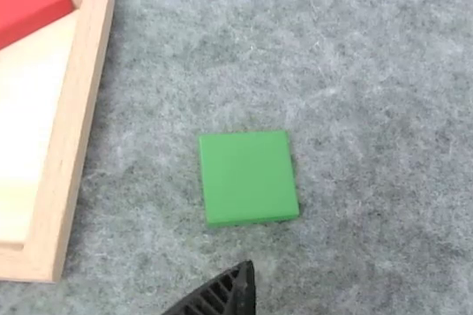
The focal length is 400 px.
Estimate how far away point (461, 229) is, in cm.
17.5
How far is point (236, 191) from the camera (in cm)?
15.4
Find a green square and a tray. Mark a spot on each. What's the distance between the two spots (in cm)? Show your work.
Green square: pixel (248, 176), depth ≈ 15.6 cm
Tray: pixel (70, 150), depth ≈ 14.6 cm
Difference across the image ≈ 6.4 cm
Depth difference = 15.6 - 14.6 = 1.0 cm
Straight-line distance = √(difference across the image² + depth difference²) = √(6.4² + 1.0²) = 6.5 cm
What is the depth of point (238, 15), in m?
0.184
